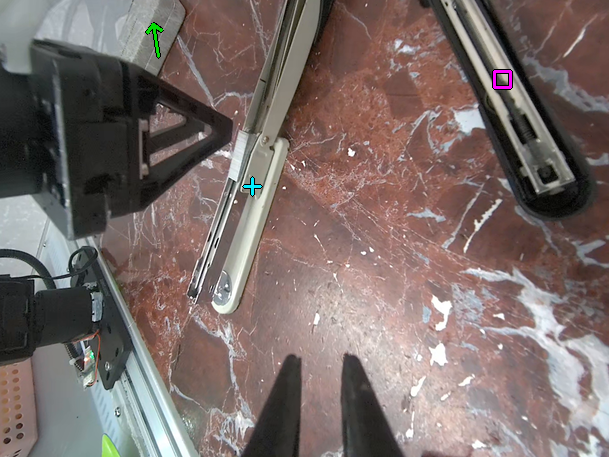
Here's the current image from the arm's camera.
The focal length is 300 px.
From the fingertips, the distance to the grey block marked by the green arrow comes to 0.402 metres.
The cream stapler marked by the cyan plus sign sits 0.166 metres from the gripper's fingertips.
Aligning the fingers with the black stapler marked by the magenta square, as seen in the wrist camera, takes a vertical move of 0.070 metres up.
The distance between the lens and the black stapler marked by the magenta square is 0.139 metres.
